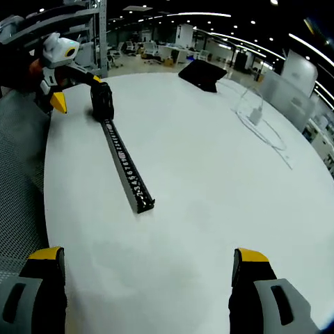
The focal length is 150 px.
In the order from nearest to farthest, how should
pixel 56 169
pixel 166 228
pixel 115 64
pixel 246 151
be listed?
pixel 166 228 → pixel 56 169 → pixel 246 151 → pixel 115 64

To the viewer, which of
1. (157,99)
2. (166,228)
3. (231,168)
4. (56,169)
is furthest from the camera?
(157,99)

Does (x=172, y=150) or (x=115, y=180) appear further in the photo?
(x=172, y=150)

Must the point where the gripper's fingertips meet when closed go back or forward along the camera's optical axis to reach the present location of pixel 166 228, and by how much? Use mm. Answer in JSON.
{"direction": "forward", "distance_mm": 58}

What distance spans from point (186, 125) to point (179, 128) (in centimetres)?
2.4

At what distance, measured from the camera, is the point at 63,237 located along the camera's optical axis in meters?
0.143

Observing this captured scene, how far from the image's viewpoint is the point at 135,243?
0.525 ft

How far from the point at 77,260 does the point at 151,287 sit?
0.098 metres

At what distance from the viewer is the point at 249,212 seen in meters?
0.210

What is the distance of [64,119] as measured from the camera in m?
0.299

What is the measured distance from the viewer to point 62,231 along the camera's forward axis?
0.486 ft

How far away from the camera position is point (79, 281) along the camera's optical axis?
0.113 metres

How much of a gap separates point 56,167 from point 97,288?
21.0 cm

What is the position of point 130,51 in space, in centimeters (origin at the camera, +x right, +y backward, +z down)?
(-111.4, -381.5, -400.8)

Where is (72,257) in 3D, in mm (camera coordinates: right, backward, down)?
(-116, -130, 113)

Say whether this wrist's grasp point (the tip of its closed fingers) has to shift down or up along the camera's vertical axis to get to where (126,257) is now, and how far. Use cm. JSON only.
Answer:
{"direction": "down", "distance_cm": 3.9}

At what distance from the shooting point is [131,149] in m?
0.256

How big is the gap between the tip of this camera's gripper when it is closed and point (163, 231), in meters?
0.057

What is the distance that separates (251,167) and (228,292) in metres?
0.236

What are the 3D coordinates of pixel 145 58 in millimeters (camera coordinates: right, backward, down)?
(-521, -3551, -3324)

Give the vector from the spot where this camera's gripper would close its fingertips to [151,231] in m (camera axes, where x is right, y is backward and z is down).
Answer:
(-0.008, -0.053, 0.012)

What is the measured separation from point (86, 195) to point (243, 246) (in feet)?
0.798

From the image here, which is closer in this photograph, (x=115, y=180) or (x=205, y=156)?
(x=115, y=180)

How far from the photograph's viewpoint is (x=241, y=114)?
1.400ft

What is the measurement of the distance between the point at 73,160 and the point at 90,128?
0.091m

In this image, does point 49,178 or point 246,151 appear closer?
point 49,178

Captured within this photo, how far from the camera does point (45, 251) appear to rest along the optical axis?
7.0cm
